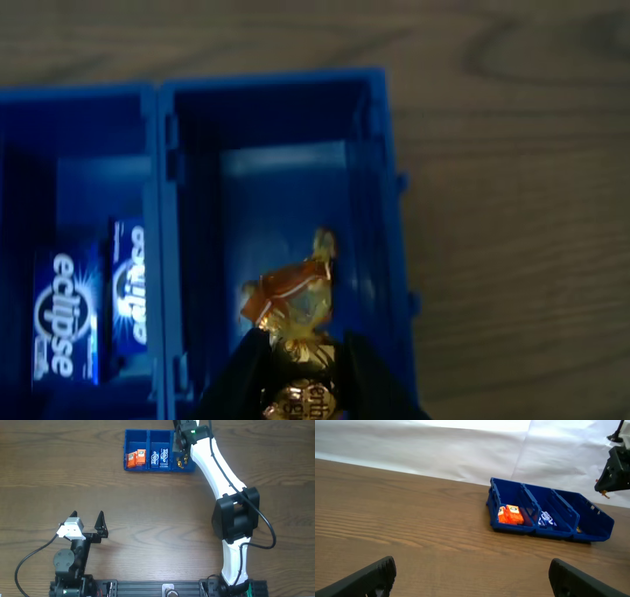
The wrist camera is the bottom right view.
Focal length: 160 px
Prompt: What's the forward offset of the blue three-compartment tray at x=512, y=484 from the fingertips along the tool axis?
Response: 405 millimeters

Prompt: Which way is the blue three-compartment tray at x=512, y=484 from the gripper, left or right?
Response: Right

